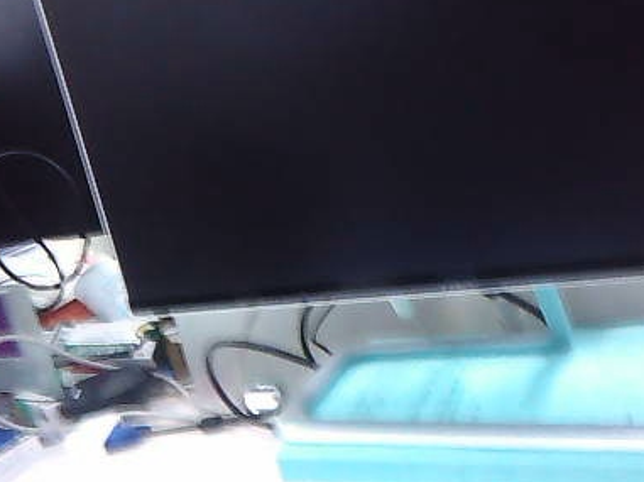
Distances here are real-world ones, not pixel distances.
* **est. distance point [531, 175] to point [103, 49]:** 0.297 metres.
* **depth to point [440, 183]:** 0.471 metres.
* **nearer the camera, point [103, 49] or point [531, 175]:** Point [531, 175].
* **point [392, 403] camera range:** 0.530 metres.
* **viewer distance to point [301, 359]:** 0.739 metres.
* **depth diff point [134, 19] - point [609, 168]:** 0.077 metres.
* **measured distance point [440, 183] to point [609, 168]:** 0.096 metres.
